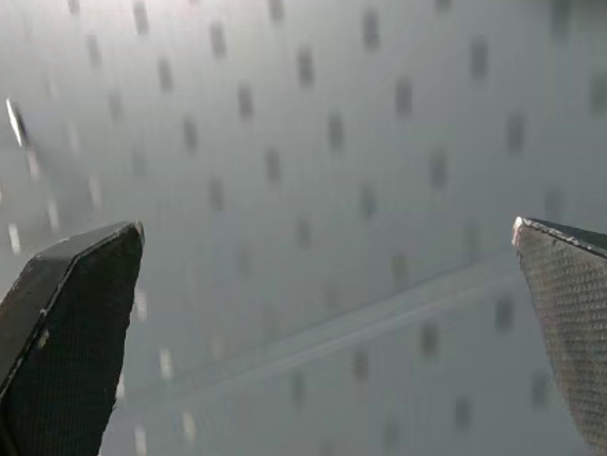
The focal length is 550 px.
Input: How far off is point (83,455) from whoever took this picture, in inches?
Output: 2.9 in.
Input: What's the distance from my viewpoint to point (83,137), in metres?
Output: It's about 0.219 m away.
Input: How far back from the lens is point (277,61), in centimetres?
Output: The depth is 19.6 cm.
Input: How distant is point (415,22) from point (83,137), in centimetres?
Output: approx 13.8 cm
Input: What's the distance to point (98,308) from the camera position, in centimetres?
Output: Roughly 8.1 cm from the viewpoint.
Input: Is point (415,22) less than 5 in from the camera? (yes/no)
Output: No.
